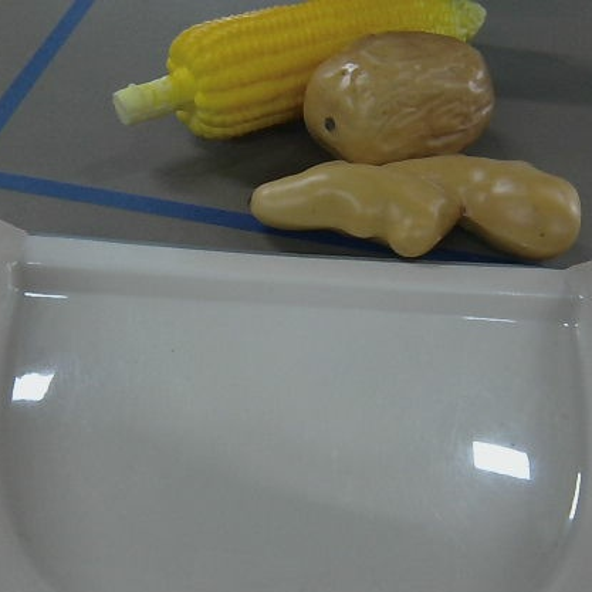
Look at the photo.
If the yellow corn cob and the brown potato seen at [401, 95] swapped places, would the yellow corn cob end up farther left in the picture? no
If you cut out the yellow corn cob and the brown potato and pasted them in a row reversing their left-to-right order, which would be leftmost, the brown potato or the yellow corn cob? the brown potato
